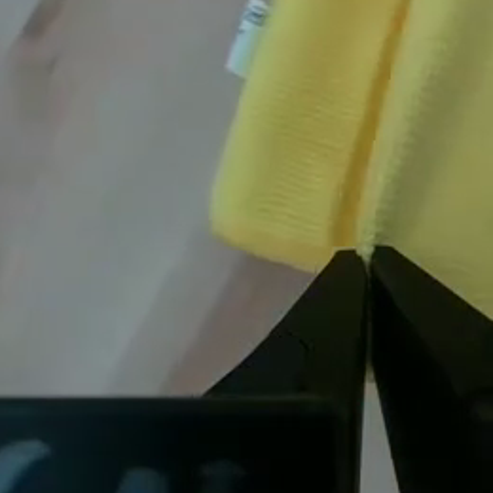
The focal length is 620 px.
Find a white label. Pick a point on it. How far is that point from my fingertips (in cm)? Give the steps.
Where the fingertips would meet: pixel (361, 277), depth ~ 11.0 cm
White label: pixel (255, 12), depth ~ 17.5 cm
Ahead = object depth - fingertip depth = 17.5 - 11.0 = 6.5 cm
Right of the fingertips ~ -2.4 cm
Down from the fingertips ~ -6.4 cm
Straight-line distance = sqrt(ahead**2 + right**2 + down**2) = sqrt(6.5**2 + (-2.4)**2 + (-6.4)**2) = 9.4 cm
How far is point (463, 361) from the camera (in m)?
0.065
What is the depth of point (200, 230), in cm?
17.4
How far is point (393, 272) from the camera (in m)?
0.093
